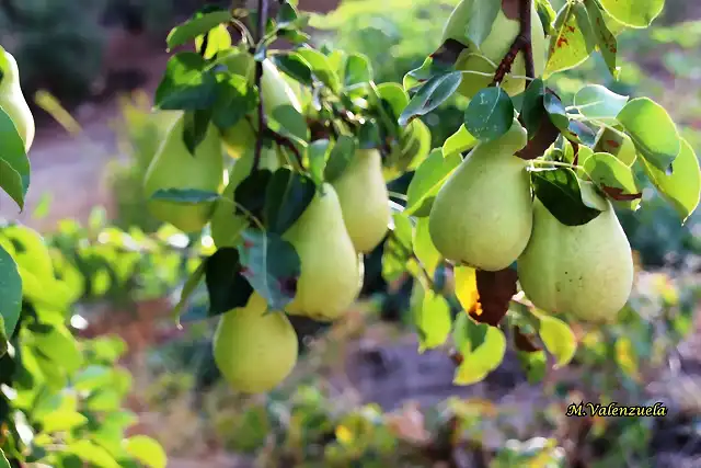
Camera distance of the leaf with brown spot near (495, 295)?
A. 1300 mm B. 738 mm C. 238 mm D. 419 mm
B

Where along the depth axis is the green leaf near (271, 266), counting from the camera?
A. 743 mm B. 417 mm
A

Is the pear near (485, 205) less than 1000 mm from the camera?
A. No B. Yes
B

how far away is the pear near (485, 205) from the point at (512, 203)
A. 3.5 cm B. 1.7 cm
B

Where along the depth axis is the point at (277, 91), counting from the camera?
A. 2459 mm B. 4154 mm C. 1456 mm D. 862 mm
D

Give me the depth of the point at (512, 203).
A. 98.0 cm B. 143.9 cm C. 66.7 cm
C

